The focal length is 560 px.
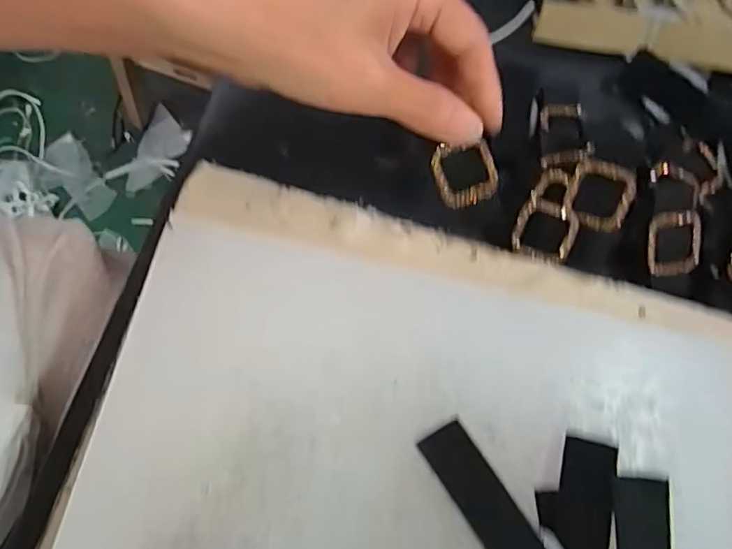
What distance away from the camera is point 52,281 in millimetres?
372

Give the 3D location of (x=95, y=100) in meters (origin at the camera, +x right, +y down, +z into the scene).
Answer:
(-0.535, -0.345, 1.106)

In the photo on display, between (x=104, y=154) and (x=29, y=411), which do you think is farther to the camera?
(x=104, y=154)

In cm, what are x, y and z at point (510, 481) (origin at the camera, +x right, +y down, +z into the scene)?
(5.7, 8.1, 21.9)

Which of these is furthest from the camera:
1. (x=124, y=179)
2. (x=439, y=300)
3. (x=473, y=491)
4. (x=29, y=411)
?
(x=124, y=179)

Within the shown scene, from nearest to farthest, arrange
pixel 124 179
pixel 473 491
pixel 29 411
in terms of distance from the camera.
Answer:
pixel 473 491 → pixel 29 411 → pixel 124 179

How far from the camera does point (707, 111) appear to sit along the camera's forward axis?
0.30 m

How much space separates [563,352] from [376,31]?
0.15m

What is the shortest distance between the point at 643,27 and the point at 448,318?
0.685ft

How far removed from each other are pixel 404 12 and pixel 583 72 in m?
0.15

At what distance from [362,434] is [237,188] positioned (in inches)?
5.03

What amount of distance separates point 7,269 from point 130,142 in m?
0.81

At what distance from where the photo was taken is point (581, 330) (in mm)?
239

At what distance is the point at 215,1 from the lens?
0.21 m

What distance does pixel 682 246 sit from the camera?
273 mm

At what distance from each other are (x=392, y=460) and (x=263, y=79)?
0.528 feet

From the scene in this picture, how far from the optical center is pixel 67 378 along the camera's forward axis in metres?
0.35

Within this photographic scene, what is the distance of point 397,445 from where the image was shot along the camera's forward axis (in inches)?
8.64

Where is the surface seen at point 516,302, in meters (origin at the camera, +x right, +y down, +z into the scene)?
(0.065, 0.012, 0.241)

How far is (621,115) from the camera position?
0.32m

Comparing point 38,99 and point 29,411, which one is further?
point 38,99

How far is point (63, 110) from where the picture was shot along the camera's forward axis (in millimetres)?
1104

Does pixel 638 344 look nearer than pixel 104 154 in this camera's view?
Yes
